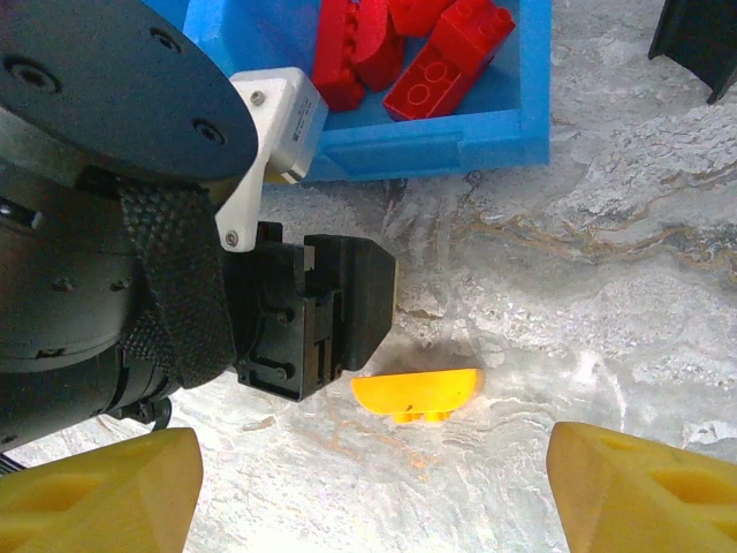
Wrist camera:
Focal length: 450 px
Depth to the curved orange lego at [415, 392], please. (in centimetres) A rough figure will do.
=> Roughly 22 centimetres from the viewpoint.
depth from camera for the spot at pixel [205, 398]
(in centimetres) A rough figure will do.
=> 30 centimetres, roughly.
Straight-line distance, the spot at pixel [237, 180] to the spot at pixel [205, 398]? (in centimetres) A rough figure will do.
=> About 25 centimetres apart.
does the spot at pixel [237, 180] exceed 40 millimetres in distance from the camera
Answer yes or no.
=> yes
